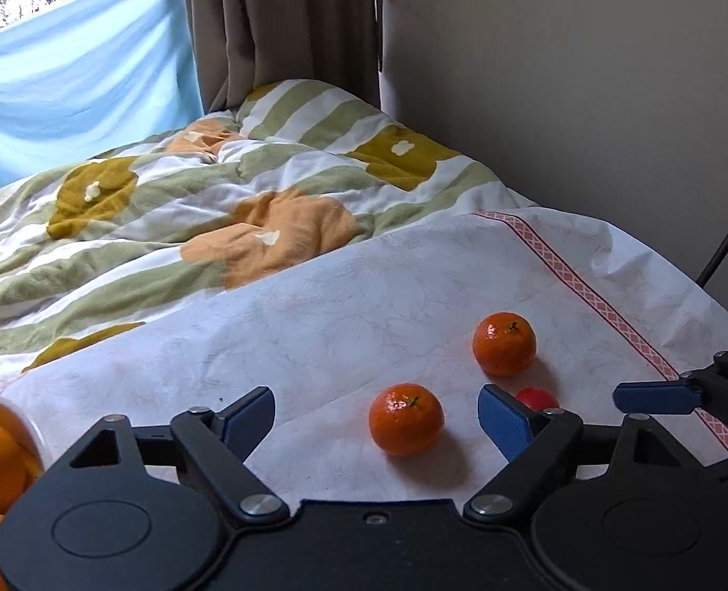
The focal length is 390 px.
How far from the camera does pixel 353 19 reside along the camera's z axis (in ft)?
3.537

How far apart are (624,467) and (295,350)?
204 mm

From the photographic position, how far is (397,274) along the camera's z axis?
290 millimetres

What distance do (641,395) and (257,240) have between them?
0.556 metres

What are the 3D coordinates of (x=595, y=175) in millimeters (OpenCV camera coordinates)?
(495, -261, 707)

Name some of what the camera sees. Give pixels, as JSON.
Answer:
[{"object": "tomato", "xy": [537, 399]}]

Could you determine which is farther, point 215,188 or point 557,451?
point 215,188

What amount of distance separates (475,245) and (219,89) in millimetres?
1098

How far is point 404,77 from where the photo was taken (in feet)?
3.765

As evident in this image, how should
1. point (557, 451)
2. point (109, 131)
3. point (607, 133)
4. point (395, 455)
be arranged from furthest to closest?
point (109, 131) → point (607, 133) → point (395, 455) → point (557, 451)

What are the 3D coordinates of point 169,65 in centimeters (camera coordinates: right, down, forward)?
(-68.2, -80.1, 106.3)

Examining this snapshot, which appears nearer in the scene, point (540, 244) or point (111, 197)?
point (540, 244)

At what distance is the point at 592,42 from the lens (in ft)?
1.839

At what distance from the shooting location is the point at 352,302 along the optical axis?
10.67 inches

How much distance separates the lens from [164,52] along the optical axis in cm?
102.3

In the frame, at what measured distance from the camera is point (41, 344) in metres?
0.472

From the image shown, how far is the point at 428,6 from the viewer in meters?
0.902

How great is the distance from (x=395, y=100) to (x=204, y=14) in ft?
2.332
